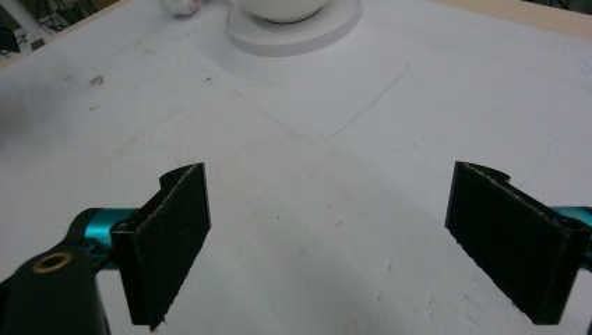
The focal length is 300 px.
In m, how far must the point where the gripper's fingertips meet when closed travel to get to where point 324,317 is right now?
0.103

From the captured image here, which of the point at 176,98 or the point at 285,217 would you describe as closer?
the point at 285,217

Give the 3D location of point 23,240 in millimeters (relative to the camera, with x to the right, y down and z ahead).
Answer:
(-221, 59, 244)

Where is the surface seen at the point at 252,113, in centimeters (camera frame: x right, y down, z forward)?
(-4.0, -5.2, 28.8)

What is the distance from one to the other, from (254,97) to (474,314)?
0.245m

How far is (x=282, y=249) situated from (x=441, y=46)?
9.97 inches

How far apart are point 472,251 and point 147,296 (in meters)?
0.087

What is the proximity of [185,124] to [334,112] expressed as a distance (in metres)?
0.144

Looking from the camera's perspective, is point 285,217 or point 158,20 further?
point 158,20

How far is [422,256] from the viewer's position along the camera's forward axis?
188 millimetres

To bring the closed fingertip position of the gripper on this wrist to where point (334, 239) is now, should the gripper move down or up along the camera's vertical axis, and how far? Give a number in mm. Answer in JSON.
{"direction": "down", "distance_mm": 40}

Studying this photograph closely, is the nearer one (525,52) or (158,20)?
(525,52)

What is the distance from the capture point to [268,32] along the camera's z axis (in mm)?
337

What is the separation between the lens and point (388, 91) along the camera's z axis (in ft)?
0.908

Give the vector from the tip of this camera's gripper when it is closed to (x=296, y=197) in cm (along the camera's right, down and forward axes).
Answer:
(-0.8, 1.4, 11.4)

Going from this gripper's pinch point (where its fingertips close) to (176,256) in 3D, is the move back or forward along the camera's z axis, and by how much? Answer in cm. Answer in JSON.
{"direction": "back", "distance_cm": 3.4}

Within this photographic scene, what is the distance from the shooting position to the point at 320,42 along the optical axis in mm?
325

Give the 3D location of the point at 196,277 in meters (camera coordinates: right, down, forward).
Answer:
(-0.066, 0.073, 0.203)

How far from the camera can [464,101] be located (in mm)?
256

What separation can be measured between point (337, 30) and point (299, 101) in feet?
0.341

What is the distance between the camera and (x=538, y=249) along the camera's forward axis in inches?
2.69

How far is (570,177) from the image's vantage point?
20.2cm

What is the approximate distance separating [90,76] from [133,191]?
8.81 inches

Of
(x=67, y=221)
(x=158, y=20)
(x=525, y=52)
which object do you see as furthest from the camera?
(x=158, y=20)

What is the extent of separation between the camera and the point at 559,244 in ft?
0.208

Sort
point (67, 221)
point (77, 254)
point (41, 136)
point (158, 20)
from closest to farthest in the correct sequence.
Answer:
point (77, 254) < point (67, 221) < point (41, 136) < point (158, 20)

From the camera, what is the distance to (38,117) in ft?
1.137
